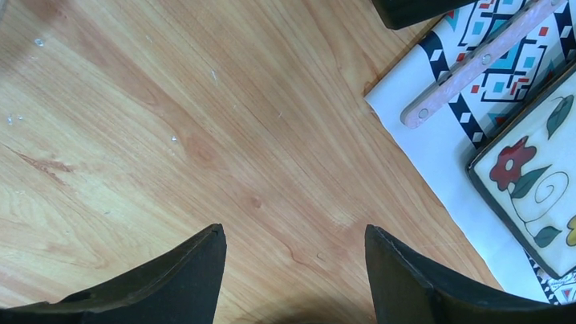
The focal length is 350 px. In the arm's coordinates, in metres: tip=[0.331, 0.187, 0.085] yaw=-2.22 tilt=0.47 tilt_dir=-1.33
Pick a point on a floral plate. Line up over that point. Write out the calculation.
Floral plate: at (553, 173)
Going straight down, the gripper lands at: (252, 167)
Gap right in the image ≈ 0.230 m
Gap up in the image ≈ -0.032 m
Image right, in the arm's axes = (cos(yaw), sin(yaw)) = (cos(-2.22), sin(-2.22)) = (-0.605, -0.797)
Image up, in the arm's axes = (-sin(yaw), cos(yaw)) = (0.797, -0.605)
Move = gap right * image right + gap up * image up = 0.230 * (-0.605, -0.797) + (-0.032) * (0.797, -0.605) = (-0.165, -0.164) m
Target = tip + move = (0.331, 0.187) + (-0.165, -0.164) = (0.166, 0.023) m
Length of the move = sqrt((-0.165)^2 + (-0.164)^2) = 0.233 m
Lined up to begin with (within 0.02 m)? 0.233 >= 0.02, so no
